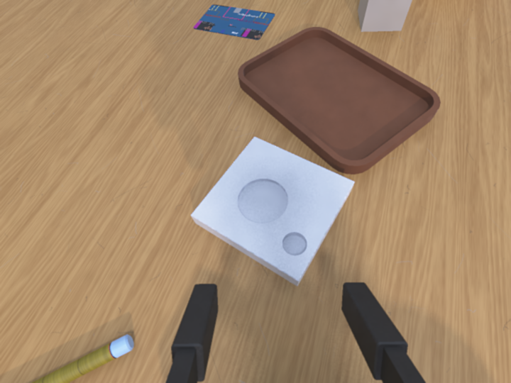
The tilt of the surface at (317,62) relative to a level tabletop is 0°.
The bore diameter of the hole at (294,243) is 0.016 m.
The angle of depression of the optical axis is 60°.
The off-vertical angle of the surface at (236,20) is 90°.
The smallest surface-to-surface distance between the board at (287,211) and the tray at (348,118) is 0.012 m.
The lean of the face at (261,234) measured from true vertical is 90°.
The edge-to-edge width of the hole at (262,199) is 0.036 m.
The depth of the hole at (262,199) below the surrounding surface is 0.003 m.
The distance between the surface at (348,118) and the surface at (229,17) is 0.210 m.
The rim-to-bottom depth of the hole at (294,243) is 0.006 m.
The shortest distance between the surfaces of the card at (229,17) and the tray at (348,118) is 0.035 m.
